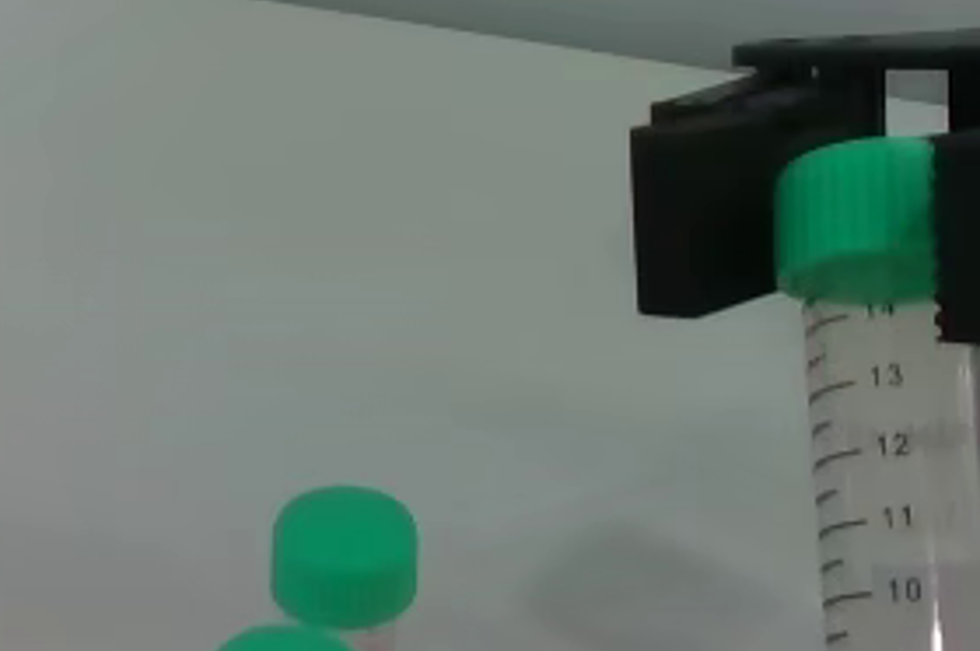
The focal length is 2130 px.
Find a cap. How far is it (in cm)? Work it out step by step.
Position in the image: (348, 540)
Edges: (274, 558), (418, 558)
Size in pixels = 418 - 274 = 144 px
Physical size ≈ 2.0 cm
Distance from the camera = focal length × physical size / size in pixels = 2130 × 2.0 / 144 = 29.6 cm
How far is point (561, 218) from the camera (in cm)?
65.5
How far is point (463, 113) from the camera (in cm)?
71.8
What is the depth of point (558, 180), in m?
0.681
